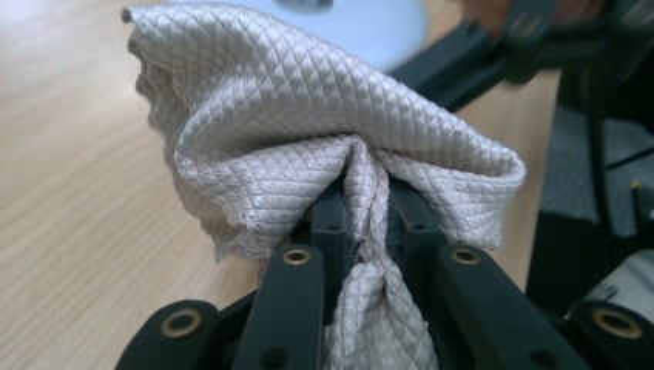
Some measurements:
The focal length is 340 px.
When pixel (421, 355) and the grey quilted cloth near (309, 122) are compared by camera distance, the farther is the grey quilted cloth near (309, 122).
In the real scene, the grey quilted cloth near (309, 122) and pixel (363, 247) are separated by 3.5 centimetres, point to point.
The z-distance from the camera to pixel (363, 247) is 8.4 centimetres.
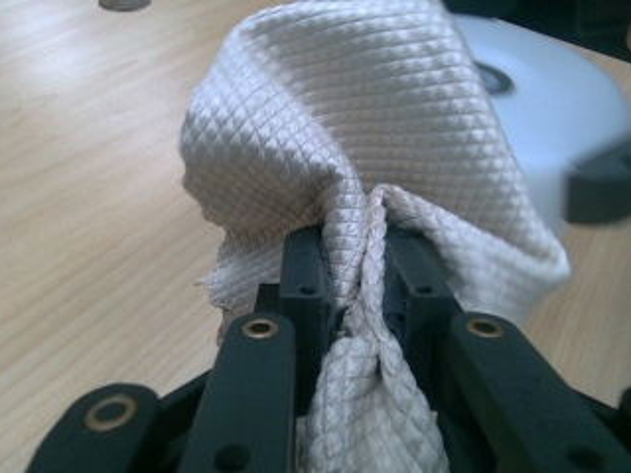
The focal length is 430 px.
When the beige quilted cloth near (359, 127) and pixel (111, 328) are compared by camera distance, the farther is pixel (111, 328).
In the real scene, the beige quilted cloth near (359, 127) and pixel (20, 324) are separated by 18.6 centimetres, point to point.
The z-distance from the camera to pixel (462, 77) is 8.2 centimetres.
